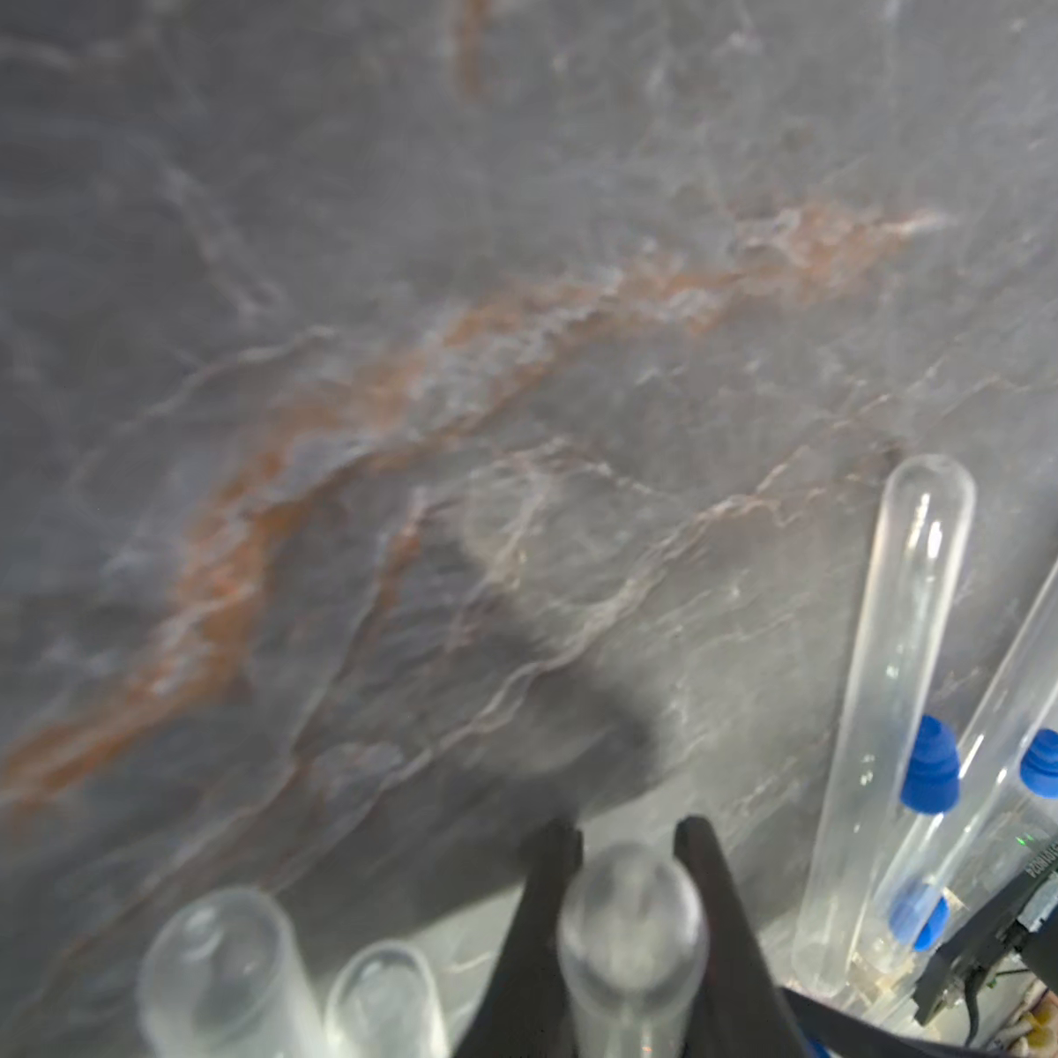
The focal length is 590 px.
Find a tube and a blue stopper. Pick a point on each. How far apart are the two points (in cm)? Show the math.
Tube: pixel (925, 516), depth ≈ 10.6 cm
Blue stopper: pixel (931, 777), depth ≈ 13.9 cm
Offset in the image plane ≈ 6.0 cm
Depth offset = 13.9 − 10.6 = 3.3 cm
Distance = √(offset in the image plane² + depth offset²) = √(6.0² + 3.3²) = 6.8 cm
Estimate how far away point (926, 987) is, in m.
0.304
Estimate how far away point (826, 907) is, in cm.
16.3
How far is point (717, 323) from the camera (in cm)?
7.0
